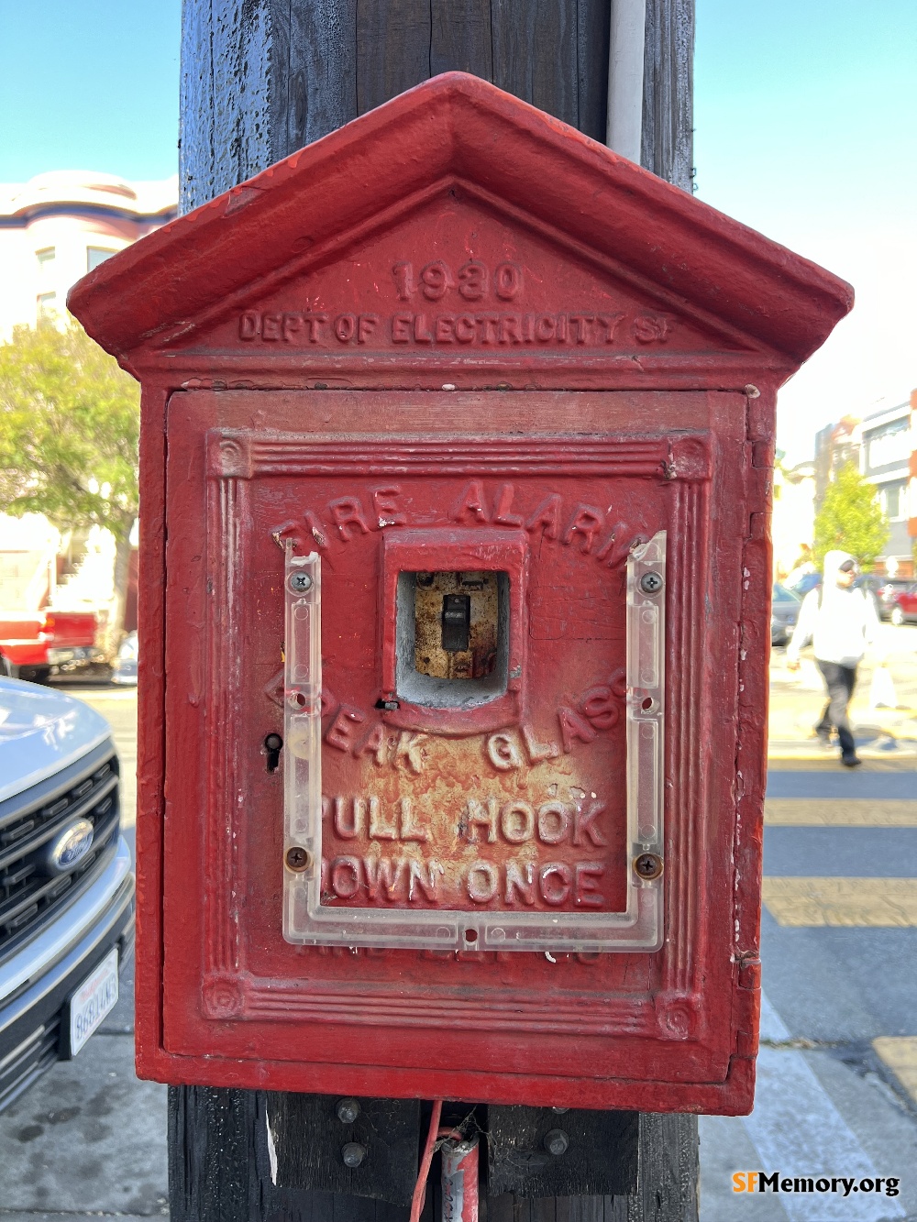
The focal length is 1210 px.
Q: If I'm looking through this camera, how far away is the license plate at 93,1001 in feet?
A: 9.6 feet.
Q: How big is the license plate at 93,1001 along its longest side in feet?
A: 0.9 feet.
